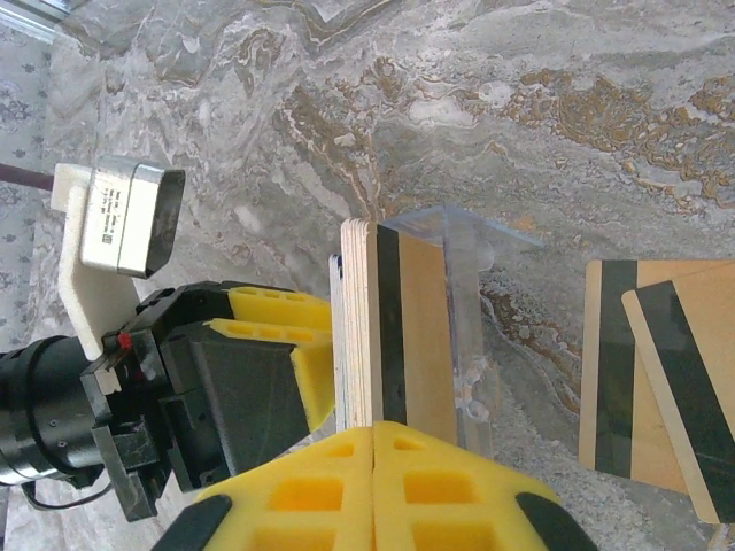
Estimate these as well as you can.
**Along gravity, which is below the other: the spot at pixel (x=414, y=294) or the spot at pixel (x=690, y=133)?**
The spot at pixel (x=690, y=133)

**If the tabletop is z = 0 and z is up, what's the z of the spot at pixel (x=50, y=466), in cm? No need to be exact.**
13 centimetres

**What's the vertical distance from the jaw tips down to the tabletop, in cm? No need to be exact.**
13 centimetres

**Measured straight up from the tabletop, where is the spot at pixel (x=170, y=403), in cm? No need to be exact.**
11 centimetres

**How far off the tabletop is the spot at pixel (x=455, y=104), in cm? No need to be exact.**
0 centimetres

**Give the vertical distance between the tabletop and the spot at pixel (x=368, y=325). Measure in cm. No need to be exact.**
12 centimetres

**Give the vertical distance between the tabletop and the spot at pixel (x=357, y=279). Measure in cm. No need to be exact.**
12 centimetres

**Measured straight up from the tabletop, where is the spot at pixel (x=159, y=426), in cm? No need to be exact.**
12 centimetres

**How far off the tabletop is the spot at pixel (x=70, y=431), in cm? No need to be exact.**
13 centimetres

